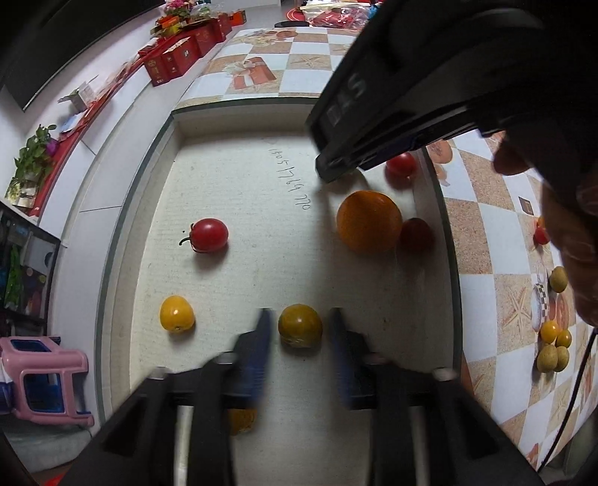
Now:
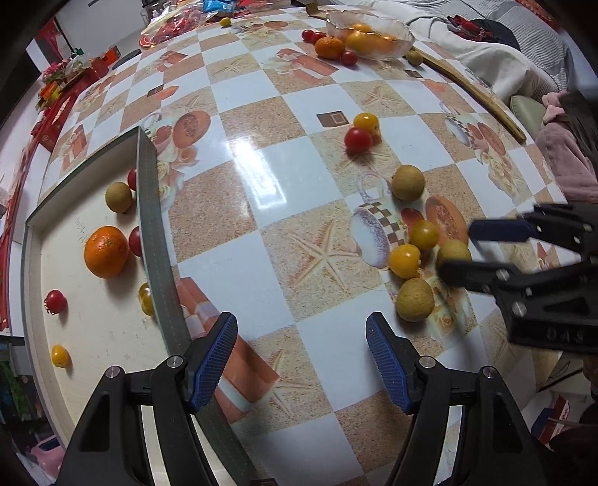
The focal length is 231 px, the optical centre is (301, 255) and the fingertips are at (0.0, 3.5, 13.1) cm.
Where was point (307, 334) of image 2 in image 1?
[499, 366]
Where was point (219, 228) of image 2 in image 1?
[469, 259]
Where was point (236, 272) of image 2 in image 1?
[477, 302]
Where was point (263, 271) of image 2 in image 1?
[490, 308]
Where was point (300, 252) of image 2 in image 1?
[510, 303]
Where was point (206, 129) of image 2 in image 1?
[451, 158]
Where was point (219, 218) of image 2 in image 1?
[469, 250]
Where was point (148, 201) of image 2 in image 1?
[435, 192]
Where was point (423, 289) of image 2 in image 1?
[557, 353]
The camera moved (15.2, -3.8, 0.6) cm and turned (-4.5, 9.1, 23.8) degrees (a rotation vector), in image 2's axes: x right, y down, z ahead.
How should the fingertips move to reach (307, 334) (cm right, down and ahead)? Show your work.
In image 1: (499, 366)
Lens distortion: too large to triangulate
Depth by eye ≈ 13.8 cm
Right of the camera ≈ 0.4 cm
Down from the camera ≈ 4.9 cm
From the fingertips = (right, down, depth) − fingertips = (0.4, 4.9, 13.8) − (0.0, 3.5, 13.1) = (0.4, 1.4, 0.7) cm
Would closing now pinch that exact spot? maybe
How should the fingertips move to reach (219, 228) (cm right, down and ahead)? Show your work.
In image 1: (469, 259)
Lens distortion: too large to triangulate
Depth by eye ≈ 15.4 cm
Right of the camera ≈ -5.7 cm
Down from the camera ≈ -1.8 cm
From the fingertips = (right, down, depth) − fingertips = (-5.7, -1.8, 15.4) − (0.0, 3.5, 13.1) = (-5.7, -5.3, 2.3) cm
Would closing now pinch that exact spot? no
